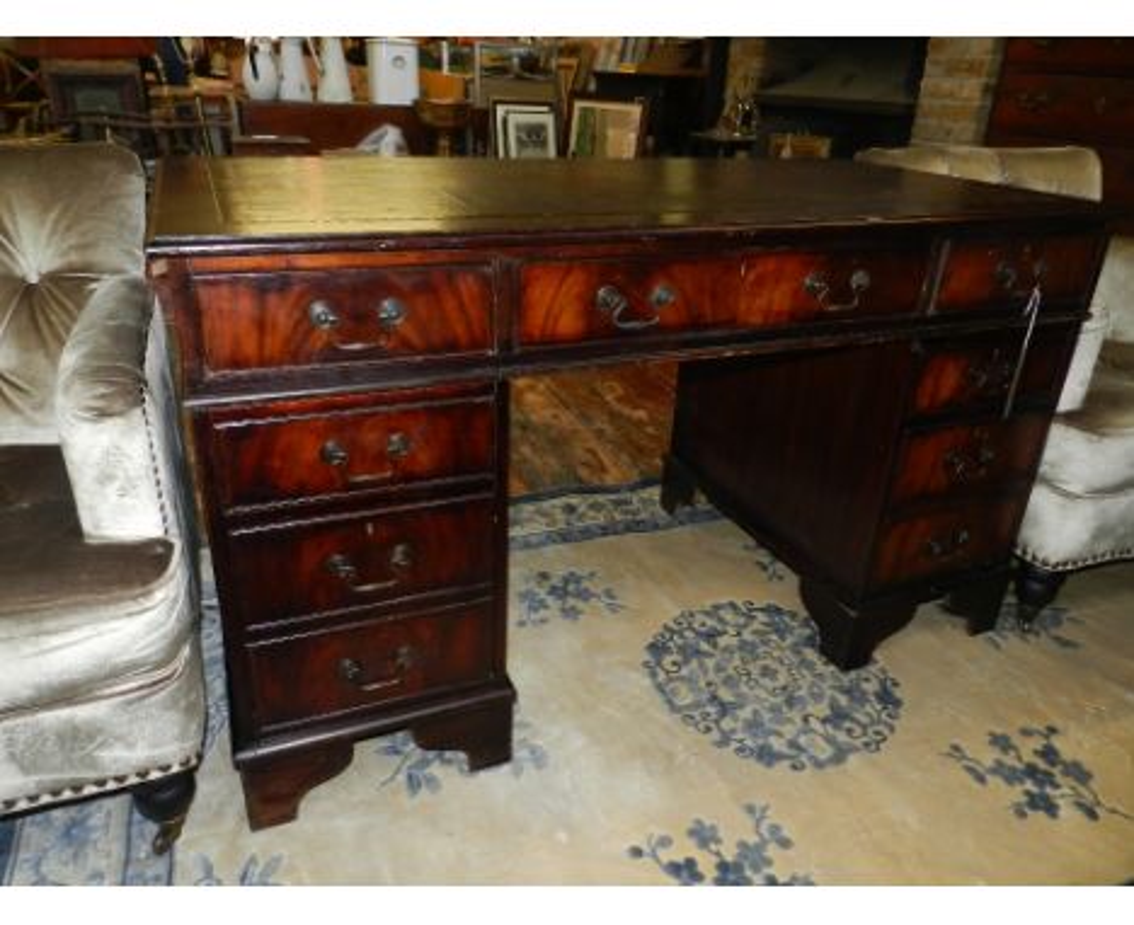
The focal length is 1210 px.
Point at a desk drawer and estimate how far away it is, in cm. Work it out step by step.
Location: (342, 316)
Edge pixels: (202, 323), (490, 308)
Span in the image = sqrt((490 - 202)**2 + (323 - 308)**2) = 288 px
Real span ~ 35.4 cm
Distance from the camera = focal length * real span / span in the image = 1210 * 35.4 / 288 = 148.7 cm
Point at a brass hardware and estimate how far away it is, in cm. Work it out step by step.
Location: (386, 323)
Edge pixels: (311, 323), (403, 320)
Span in the image = sqrt((403 - 311)**2 + (323 - 320)**2) = 92 px
Real span ~ 11.4 cm
Distance from the camera = focal length * real span / span in the image = 1210 * 11.4 / 92 = 149.9 cm
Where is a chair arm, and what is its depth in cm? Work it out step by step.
Location: (119, 417)
Edge pixels: (110, 279), (129, 538)
Span in the image = sqrt((129 - 110)**2 + (538 - 279)**2) = 260 px
Real span ~ 32.7 cm
Distance from the camera = focal length * real span / span in the image = 1210 * 32.7 / 260 = 152.2 cm
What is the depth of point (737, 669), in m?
2.147
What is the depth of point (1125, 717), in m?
2.069
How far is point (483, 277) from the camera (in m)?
1.526
